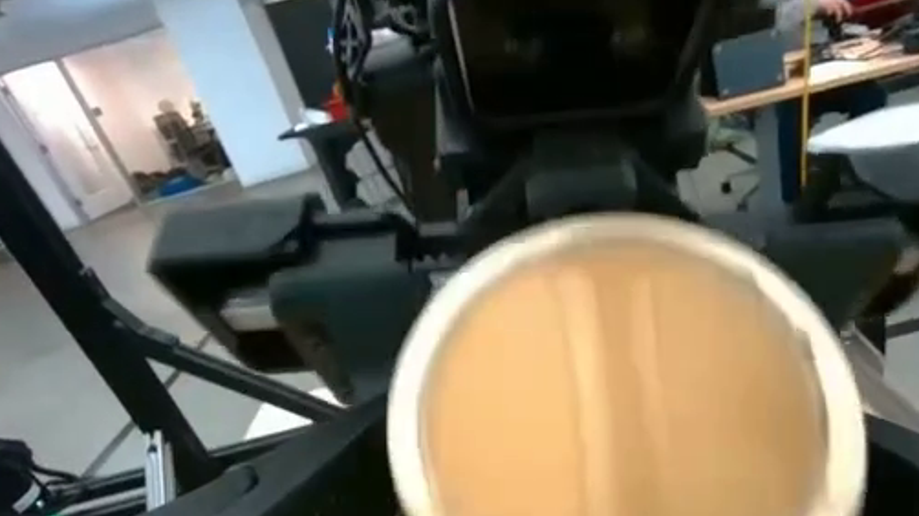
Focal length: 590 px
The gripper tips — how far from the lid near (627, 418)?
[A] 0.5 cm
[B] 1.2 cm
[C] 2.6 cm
C
